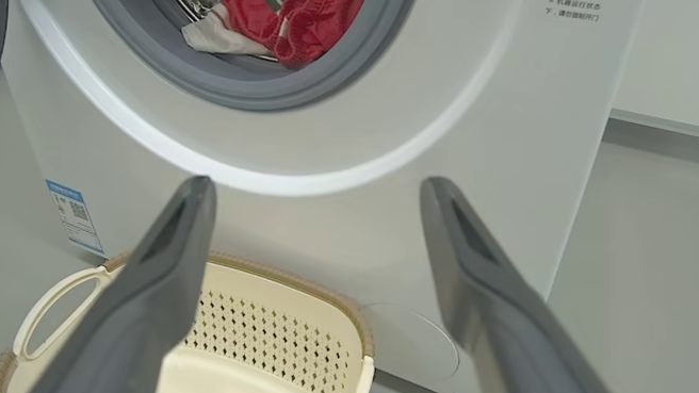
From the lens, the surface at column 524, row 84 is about 336 millimetres away.
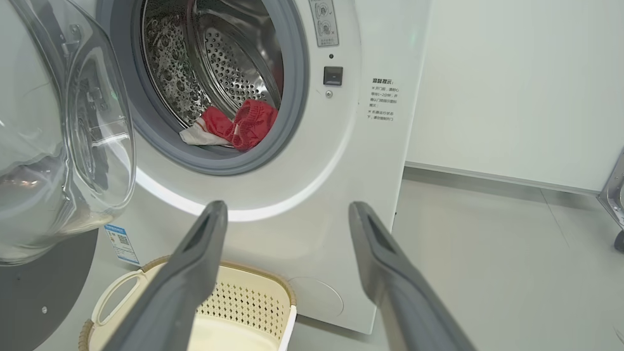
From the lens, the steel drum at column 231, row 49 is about 783 millimetres away.
